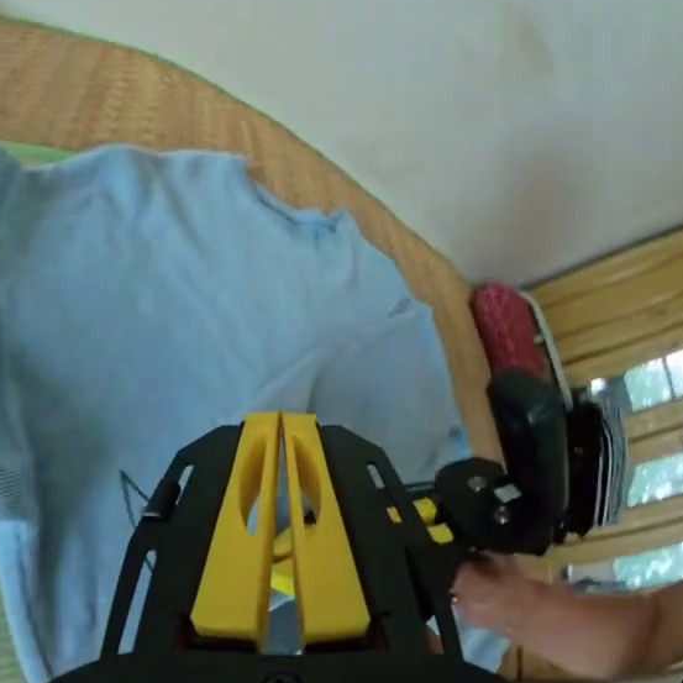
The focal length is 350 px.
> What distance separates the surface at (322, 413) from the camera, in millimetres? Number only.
361
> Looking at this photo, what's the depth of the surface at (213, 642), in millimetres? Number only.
45
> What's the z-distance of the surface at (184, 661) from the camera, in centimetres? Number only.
3.5
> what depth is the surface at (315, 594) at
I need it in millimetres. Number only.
57
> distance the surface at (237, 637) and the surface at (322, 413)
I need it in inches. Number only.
12.4
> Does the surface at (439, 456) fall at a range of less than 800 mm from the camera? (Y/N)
Y
